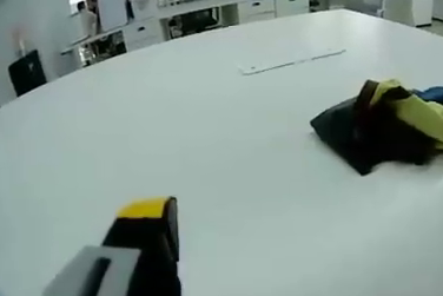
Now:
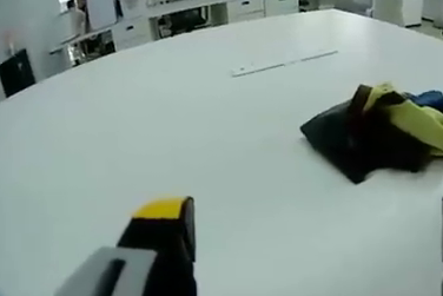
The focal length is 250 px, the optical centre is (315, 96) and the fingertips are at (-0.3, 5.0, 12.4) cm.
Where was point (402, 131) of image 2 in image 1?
[407, 125]
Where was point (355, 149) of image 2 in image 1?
[361, 141]
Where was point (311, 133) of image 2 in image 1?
[320, 127]
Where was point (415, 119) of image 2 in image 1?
[420, 113]
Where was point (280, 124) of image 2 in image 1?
[289, 122]
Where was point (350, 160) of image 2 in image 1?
[357, 153]
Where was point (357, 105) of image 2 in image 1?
[364, 100]
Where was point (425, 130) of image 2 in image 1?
[430, 124]
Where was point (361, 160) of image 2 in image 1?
[367, 153]
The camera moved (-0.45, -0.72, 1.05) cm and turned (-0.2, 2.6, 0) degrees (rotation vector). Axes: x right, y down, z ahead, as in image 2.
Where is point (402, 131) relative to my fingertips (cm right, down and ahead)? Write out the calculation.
In image 1: (407, 125)
Lens distortion: small
Corrected for the turn = (407, 125) rotated by (0.2, -2.6, 0) degrees = (394, 124)
Parallax in x = 394 − 402 = -8 px, too small to triangulate
Depth by eye ≈ 29.8 cm
Right of the camera ≈ 11.0 cm
Down from the camera ≈ 4.4 cm
Offset = (right, down, depth) − fingertips = (11.0, 4.4, 29.8) − (-0.3, 5.0, 12.4) = (11.3, -0.6, 17.4) cm
Is that point where the fingertips would close? no
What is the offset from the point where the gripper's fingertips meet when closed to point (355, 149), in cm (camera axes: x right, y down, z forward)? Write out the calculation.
In image 1: (361, 141)
Lens distortion: small
Corrected for the turn = (361, 141) rotated by (0.2, -2.6, 0) degrees = (349, 140)
Parallax in y = 140 − 149 = -9 px, too small to triangulate
Depth by eye ≈ 29.9 cm
Right of the camera ≈ 5.0 cm
Down from the camera ≈ 6.4 cm
Offset = (right, down, depth) − fingertips = (5.0, 6.4, 29.9) − (-0.3, 5.0, 12.4) = (5.3, 1.4, 17.5) cm
Is that point where the fingertips would close? no
